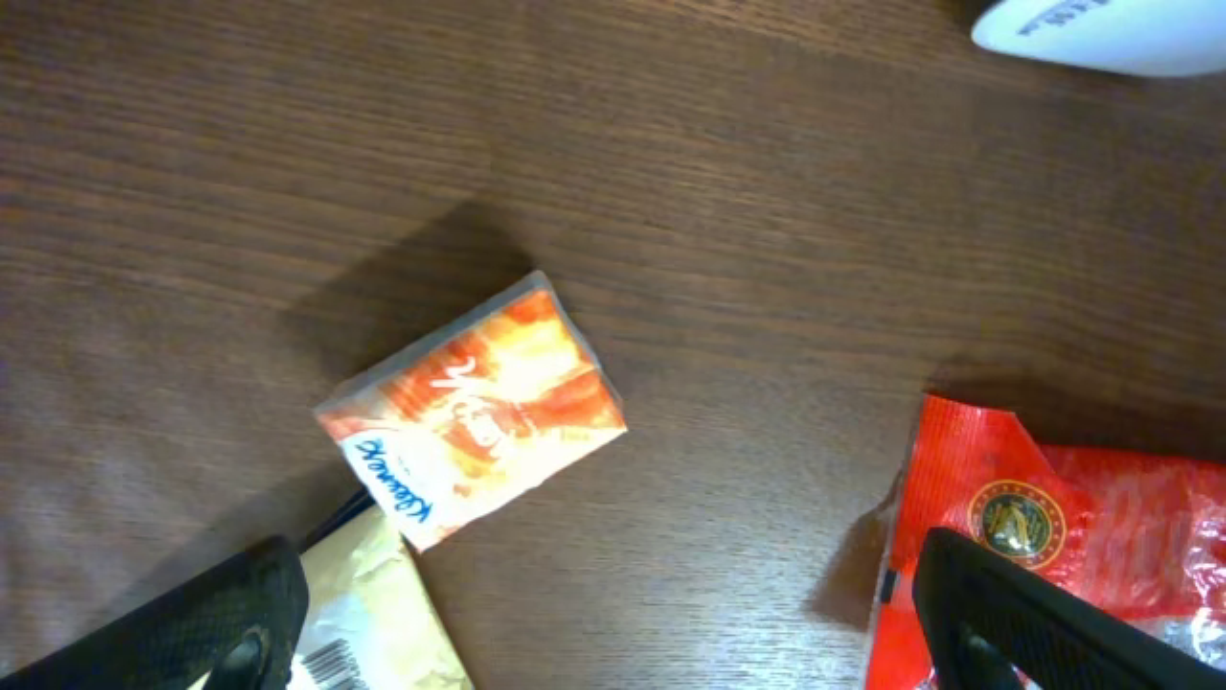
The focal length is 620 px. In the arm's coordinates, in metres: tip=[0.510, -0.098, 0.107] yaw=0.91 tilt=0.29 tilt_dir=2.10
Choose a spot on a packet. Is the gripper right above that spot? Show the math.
Packet: at (487, 405)
Going straight down, the gripper lands at: (578, 410)
Offset right in the picture ≈ -0.025 m
Offset up in the picture ≈ 0.002 m
Picture right, in the arm's axes = (cos(yaw), sin(yaw)) = (cos(0.91), sin(0.91)) = (0.614, 0.790)
Picture up, in the arm's axes = (-sin(yaw), cos(yaw)) = (-0.790, 0.614)
Move = offset right * picture right + offset up * picture up = -0.025 * (0.614, 0.790) + 0.002 * (-0.790, 0.614) = (-0.017, -0.019) m
Target = tip + move = (0.510, -0.098) + (-0.017, -0.019) = (0.493, -0.117) m
Distance to move = sqrt((-0.017)^2 + (-0.019)^2) = 0.025 m
Lined up (within 0.02 m)? 0.025 >= 0.02, so no
